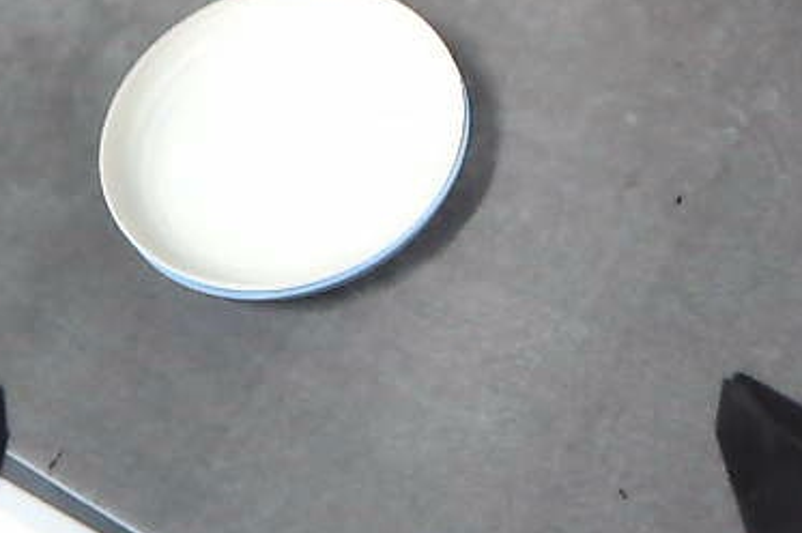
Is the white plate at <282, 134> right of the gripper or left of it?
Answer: Left.
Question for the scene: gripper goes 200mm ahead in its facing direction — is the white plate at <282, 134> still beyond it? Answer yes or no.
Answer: Yes.
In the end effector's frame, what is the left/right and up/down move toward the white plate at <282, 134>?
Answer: Left: 45mm / down: 105mm.
